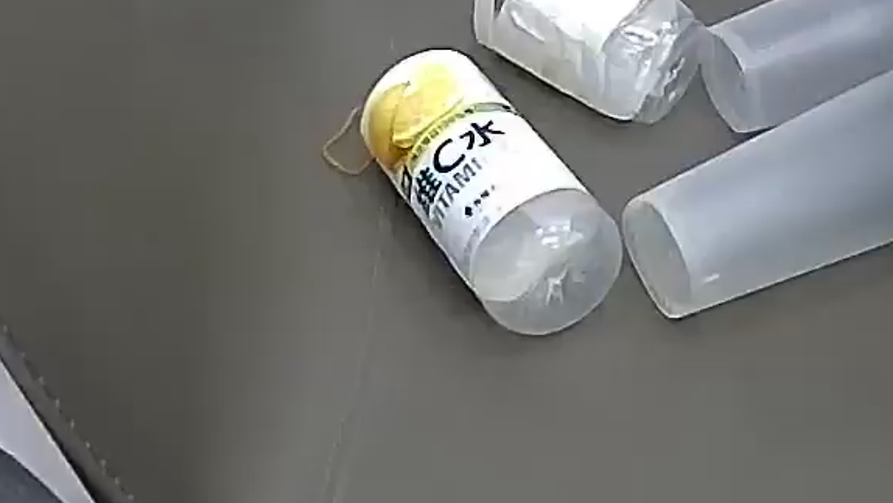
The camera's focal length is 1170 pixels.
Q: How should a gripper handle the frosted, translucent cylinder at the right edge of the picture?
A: Grip it gently across its curved sides so that it is neither crushed nor sent rolling.
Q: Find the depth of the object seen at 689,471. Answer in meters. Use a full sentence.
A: The range from the camera to the object seen at 689,471 is 0.438 m.
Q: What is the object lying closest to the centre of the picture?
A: A plastic bottle of vitamin C water
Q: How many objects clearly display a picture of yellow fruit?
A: One
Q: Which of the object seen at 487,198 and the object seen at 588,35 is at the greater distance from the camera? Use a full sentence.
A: When the object seen at 487,198 and the object seen at 588,35 are compared by camera distance, the farther is the object seen at 588,35.
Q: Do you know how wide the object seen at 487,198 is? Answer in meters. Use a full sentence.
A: From the image, the width of the object seen at 487,198 is estimated at 0.059 m.
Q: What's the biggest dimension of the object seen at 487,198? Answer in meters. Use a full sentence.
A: Taking its longest dimension, the object seen at 487,198 measures about 0.134 m.
